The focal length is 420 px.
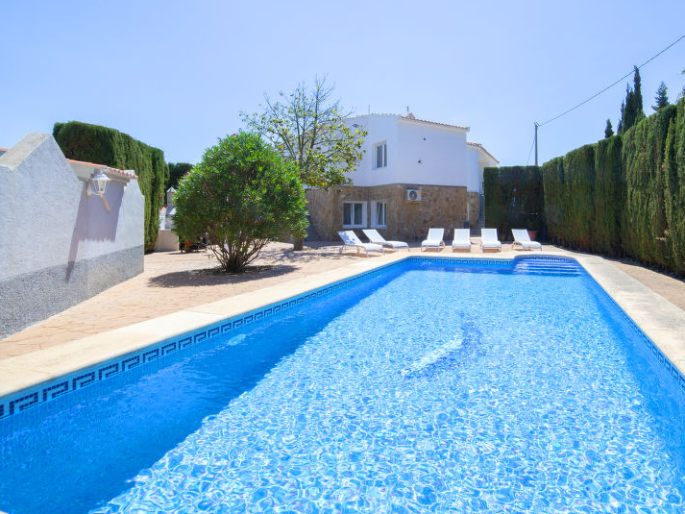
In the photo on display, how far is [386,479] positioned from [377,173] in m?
20.5

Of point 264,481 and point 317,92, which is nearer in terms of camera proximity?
point 264,481

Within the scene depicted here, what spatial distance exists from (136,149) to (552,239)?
17.8 metres

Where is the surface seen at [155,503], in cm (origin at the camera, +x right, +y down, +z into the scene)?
(-115, 151, 255)

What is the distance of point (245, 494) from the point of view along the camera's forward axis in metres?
2.64

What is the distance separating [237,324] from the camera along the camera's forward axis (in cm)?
583

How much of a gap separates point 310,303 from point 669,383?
5279mm

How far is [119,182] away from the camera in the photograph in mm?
8635

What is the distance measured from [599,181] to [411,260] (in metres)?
7.02

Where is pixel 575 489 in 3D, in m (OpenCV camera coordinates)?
(1.49, 1.48, 2.66)

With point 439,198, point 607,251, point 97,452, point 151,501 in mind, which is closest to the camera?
point 151,501

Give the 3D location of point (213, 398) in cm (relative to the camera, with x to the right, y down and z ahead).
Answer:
(-125, 137, 405)

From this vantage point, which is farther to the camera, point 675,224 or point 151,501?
point 675,224

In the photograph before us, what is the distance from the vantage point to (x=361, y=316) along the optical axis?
7247mm

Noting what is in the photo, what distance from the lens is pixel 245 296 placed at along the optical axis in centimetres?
716

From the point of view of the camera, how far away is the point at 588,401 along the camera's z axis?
12.8 ft

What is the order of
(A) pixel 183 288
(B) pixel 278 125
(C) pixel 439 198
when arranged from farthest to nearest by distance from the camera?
(C) pixel 439 198, (B) pixel 278 125, (A) pixel 183 288

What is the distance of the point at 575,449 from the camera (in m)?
3.12

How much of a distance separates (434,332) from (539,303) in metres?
3.22

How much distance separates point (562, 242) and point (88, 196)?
17.9 metres

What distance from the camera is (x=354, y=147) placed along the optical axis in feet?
59.7

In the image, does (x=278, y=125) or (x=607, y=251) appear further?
(x=278, y=125)

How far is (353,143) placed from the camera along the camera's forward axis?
17.3 metres
